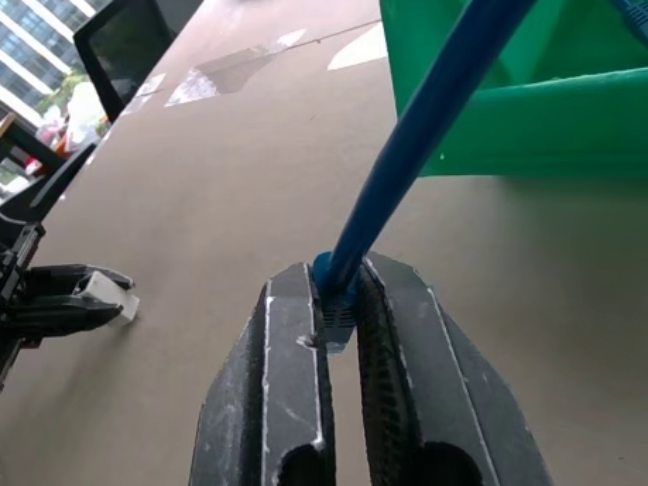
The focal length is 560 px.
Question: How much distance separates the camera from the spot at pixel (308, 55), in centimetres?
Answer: It's about 40.1 centimetres away.

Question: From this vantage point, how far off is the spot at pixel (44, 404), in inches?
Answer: Estimated at 13.9 inches.

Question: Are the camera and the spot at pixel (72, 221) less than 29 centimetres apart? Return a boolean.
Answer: False

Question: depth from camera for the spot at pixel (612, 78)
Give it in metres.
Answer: The camera is 0.154 metres from the spot at pixel (612, 78).

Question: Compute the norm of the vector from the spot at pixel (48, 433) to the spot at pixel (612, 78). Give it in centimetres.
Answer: Close to 34.1 centimetres.

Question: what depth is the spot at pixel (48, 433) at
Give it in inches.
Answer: Maybe 13.0 inches.

